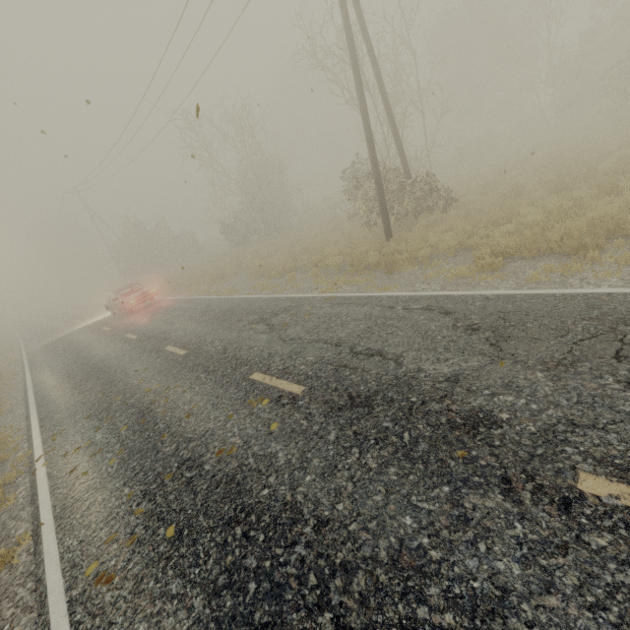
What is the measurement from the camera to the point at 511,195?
11359 mm

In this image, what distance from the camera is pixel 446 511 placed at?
2750 millimetres

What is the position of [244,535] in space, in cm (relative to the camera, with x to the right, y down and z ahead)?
(-73, 230, 327)

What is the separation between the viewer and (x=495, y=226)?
9.65 meters

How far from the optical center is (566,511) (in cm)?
244

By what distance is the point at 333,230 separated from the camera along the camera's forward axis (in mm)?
18406

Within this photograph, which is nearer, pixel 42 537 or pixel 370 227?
pixel 42 537

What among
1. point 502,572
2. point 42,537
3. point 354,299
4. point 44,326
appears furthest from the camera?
point 44,326

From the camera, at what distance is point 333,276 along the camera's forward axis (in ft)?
36.8

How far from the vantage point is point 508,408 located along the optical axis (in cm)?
345

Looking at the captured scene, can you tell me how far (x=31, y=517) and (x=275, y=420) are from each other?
4.40 metres

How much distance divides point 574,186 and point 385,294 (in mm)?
7418

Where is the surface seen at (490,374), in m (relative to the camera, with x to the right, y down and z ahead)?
(2.22, 0.75, 3.99)

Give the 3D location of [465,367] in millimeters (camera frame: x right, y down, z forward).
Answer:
(2033, 713, 4266)

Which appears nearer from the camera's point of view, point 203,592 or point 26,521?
point 203,592

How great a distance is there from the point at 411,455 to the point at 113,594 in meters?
3.44

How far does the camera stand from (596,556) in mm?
2154

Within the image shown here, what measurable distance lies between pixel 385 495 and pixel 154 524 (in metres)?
2.90

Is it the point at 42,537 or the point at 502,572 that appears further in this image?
the point at 42,537

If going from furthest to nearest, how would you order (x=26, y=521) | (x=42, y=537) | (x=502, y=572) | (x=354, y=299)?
(x=354, y=299), (x=26, y=521), (x=42, y=537), (x=502, y=572)

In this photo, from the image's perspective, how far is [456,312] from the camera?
5.70m

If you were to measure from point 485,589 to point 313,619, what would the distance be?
51.5 inches
